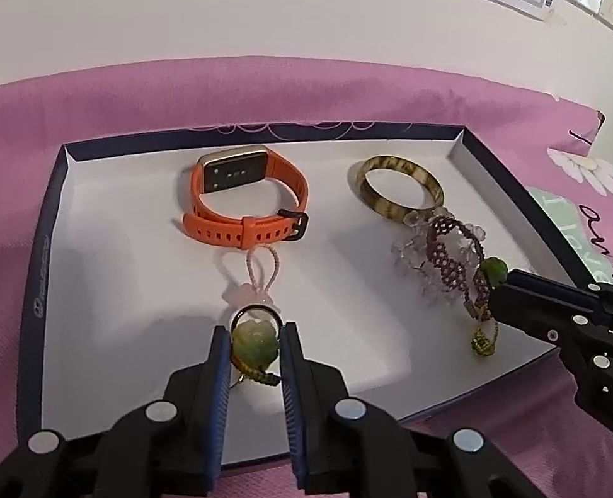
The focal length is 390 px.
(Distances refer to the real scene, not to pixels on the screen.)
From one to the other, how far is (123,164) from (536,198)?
31.7 centimetres

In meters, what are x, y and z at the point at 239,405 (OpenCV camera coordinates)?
(-0.025, 0.064, 0.146)

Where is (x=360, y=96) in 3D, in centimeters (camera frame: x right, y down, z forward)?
(5.1, -13.3, 32.3)

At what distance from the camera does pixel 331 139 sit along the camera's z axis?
25.8 centimetres

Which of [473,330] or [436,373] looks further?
[473,330]

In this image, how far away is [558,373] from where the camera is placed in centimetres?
18.3

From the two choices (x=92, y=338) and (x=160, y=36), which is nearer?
(x=92, y=338)

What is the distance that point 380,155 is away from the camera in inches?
10.86

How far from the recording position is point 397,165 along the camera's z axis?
27.4 cm

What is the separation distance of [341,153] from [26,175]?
0.719ft

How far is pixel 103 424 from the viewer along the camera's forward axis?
12.5 centimetres

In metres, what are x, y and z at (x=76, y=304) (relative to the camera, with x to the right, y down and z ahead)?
(-0.106, 0.027, 0.156)

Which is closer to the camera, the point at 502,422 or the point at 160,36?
the point at 502,422

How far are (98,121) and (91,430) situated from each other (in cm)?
22.8

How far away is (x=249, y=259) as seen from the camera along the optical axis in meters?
0.19

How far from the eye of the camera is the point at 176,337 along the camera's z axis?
0.16 m

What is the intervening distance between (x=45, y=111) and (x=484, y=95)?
1.394ft

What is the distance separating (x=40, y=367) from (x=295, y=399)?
0.330ft

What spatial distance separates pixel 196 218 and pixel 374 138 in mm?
147

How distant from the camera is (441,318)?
195mm

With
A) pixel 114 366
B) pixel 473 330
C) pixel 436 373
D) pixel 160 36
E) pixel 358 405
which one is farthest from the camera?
pixel 160 36

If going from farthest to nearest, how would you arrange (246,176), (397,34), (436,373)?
(397,34), (246,176), (436,373)

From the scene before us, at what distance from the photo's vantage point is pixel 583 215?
0.29 m
